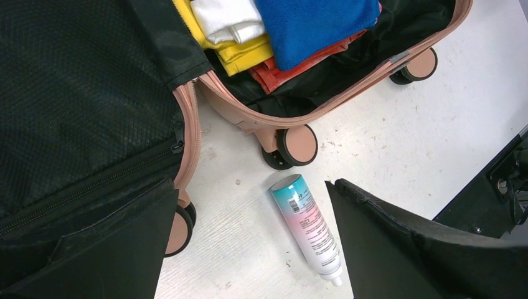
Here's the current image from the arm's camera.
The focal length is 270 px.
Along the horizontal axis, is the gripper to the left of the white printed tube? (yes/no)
yes
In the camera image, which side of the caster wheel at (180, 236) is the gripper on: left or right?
right
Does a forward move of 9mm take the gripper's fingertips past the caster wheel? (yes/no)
no
